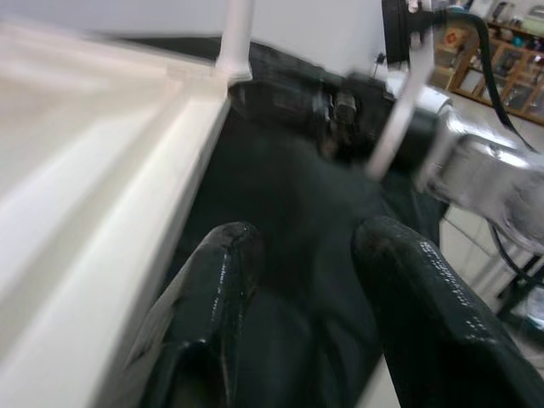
Weighing point (353, 125) against point (424, 278) for camera distance, the nearer is point (424, 278).
Weighing point (319, 343) against point (433, 106) for camera distance, the nearer is point (319, 343).
The depth of point (529, 218) is 0.21 m.
